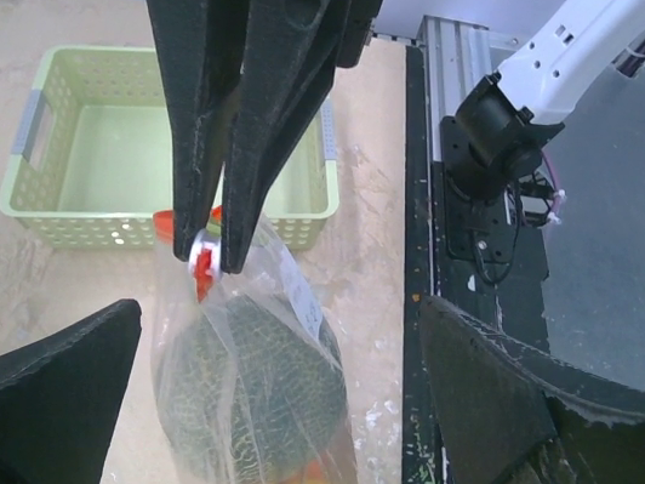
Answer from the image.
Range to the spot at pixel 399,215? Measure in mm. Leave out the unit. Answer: 538
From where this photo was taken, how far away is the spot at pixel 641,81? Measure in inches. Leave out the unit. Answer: 27.2
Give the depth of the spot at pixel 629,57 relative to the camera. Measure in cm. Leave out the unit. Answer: 67.9
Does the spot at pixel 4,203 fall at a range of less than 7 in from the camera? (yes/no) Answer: no
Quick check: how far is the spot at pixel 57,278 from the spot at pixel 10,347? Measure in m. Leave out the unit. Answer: 0.073
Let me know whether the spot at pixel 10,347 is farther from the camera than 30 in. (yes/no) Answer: no
